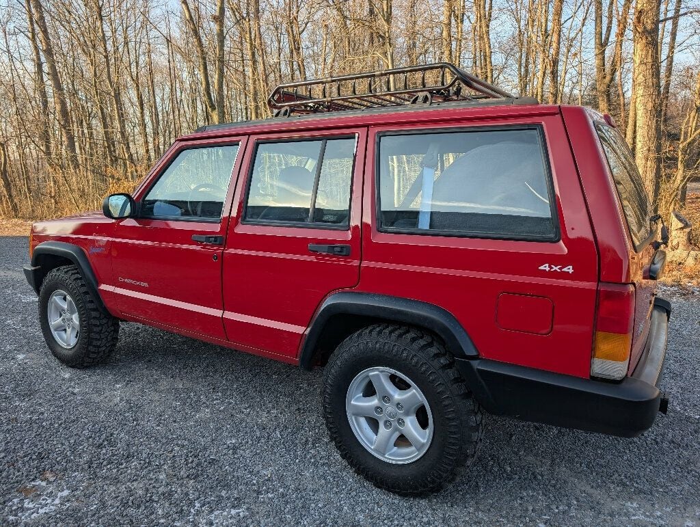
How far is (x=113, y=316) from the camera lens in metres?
3.66

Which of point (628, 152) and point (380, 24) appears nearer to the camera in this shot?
point (628, 152)

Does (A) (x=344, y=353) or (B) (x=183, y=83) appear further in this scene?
(B) (x=183, y=83)

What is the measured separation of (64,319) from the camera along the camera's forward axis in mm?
3789

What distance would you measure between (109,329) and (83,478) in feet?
4.84

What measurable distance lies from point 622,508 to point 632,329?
968mm

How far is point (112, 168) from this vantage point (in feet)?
45.1

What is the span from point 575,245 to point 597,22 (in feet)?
45.7

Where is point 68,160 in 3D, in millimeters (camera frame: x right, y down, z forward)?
(-9016, -3308, 15305)

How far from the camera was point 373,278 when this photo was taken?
2.29 meters

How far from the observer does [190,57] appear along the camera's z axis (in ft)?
45.5

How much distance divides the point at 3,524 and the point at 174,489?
2.31 ft

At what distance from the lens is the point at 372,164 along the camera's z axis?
2400 millimetres

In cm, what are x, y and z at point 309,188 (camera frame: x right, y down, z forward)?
(-22, -41, 263)

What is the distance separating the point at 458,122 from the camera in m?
2.18

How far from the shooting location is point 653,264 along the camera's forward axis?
2.25m

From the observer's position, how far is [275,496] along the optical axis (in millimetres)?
2281

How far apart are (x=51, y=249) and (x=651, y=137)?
7667 mm

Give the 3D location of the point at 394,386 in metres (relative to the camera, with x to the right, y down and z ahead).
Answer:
(0.21, 0.59, 2.30)

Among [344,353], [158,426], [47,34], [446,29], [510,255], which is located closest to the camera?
[510,255]

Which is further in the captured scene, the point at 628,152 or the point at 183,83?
the point at 183,83

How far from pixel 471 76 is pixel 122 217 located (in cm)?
242

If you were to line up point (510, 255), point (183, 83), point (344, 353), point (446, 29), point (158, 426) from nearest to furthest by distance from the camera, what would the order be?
point (510, 255) → point (344, 353) → point (158, 426) → point (446, 29) → point (183, 83)
